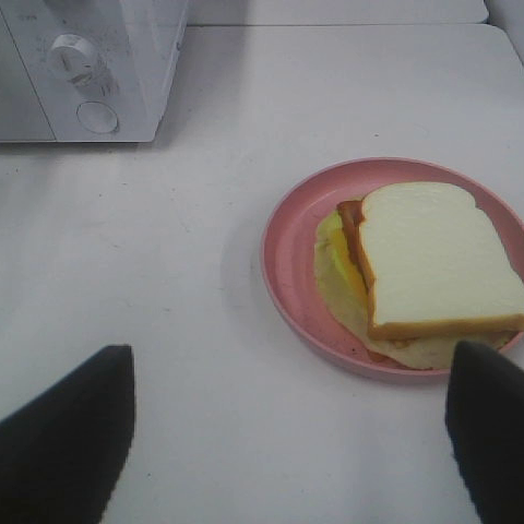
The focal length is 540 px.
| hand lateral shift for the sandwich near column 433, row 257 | Right: 0.11 m |
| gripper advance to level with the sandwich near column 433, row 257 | 0.25 m |
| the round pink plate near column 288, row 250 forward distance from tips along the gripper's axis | 0.31 m |
